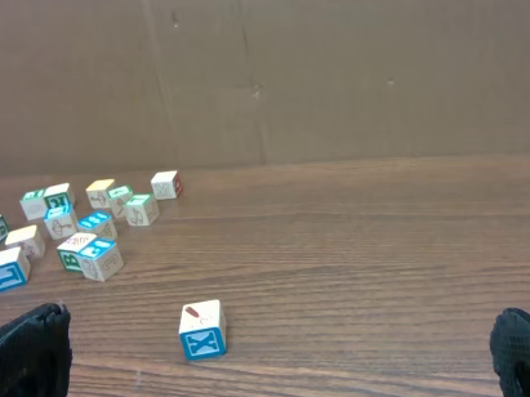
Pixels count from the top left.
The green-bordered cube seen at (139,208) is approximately 39 mm in width.
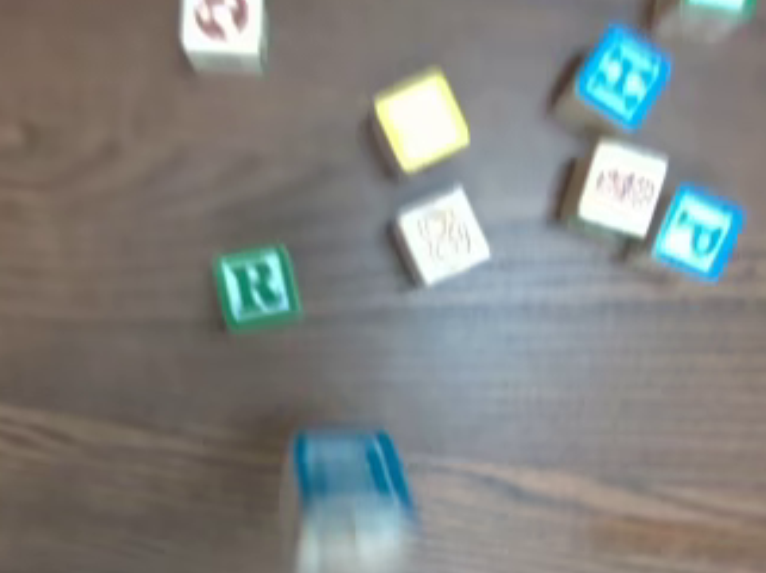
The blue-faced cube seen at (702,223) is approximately 29 mm in width.
